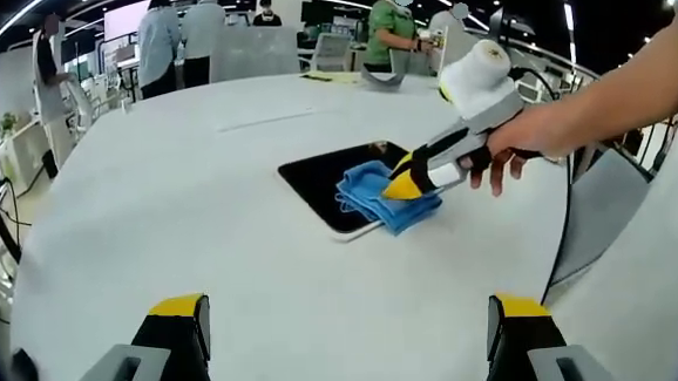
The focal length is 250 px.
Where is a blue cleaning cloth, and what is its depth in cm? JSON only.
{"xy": [363, 184], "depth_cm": 30.2}
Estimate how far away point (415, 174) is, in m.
0.260
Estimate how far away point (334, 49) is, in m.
2.594
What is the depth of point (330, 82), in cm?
96.1
